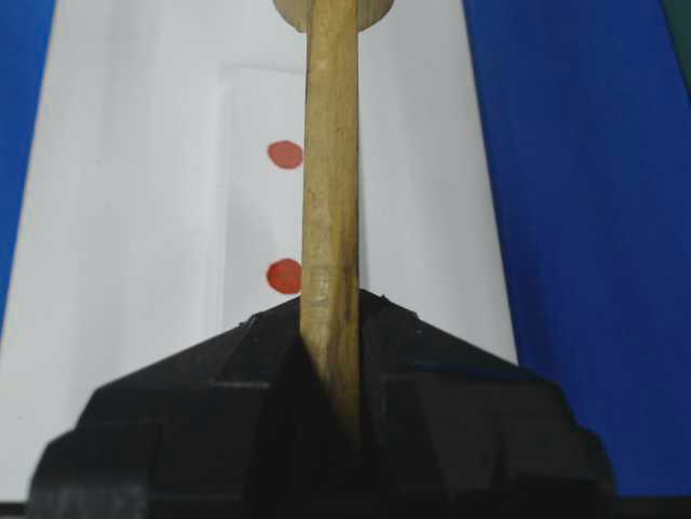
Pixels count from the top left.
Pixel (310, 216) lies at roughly 5 inches from the camera.
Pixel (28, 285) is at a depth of 11 inches.
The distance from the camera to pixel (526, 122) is 15 inches.
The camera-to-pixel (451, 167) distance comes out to 14 inches.
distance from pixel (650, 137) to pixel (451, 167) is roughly 5 inches
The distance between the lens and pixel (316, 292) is 5 inches.
